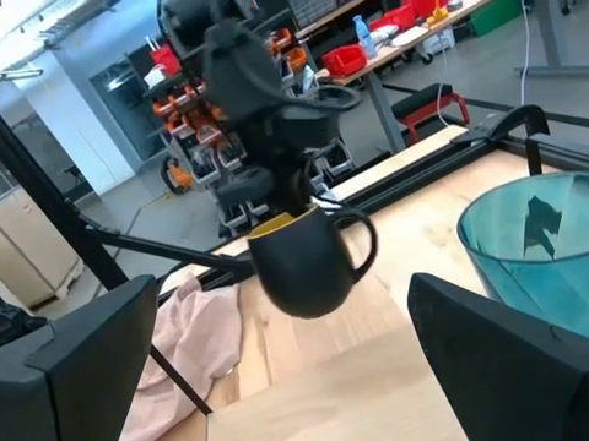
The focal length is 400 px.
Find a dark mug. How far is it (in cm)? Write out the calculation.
Position in the image: (300, 255)
Opposite edges: (301, 215), (338, 306)
Apparent size = sqrt((338 - 301)^2 + (306 - 215)^2) = 98 px
Actual size: about 9.8 cm
Distance from the camera = focal length * actual size / apparent size = 400 * 9.8 / 98 = 40.0 cm
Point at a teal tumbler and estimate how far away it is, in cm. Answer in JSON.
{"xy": [545, 230], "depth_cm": 26.7}
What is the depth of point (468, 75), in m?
3.30
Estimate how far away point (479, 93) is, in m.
2.88
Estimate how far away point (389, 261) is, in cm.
59.1
